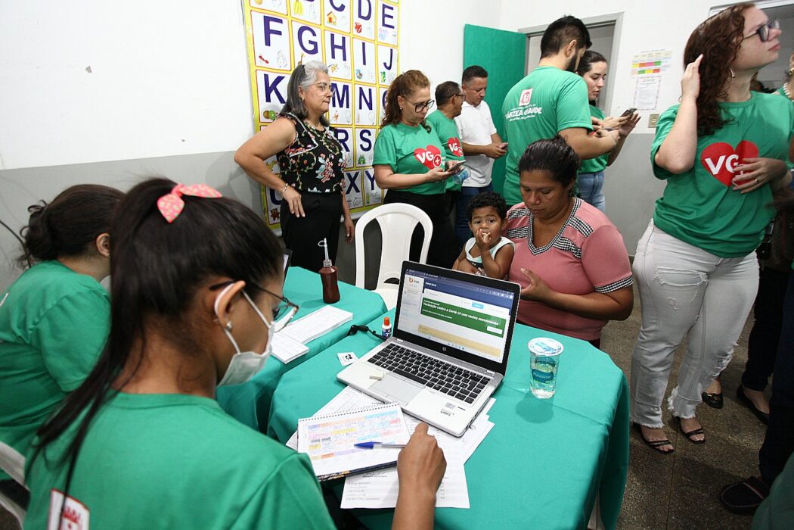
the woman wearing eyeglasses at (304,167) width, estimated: 16.7 inches
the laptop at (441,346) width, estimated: 13.8 inches
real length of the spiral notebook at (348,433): 8.2 inches
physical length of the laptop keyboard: 9.9 inches
